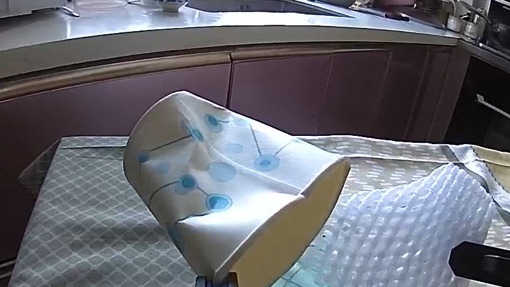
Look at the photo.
Compute the depth of the crushed white paper cup at (241, 196) in camera coordinates.
Answer: 132 mm
Compute the depth of the patterned cloth at (100, 273) in camera coordinates.
Answer: 262 mm
gripper aperture needed for the crushed white paper cup at (241, 196)?
Answer: 81 mm
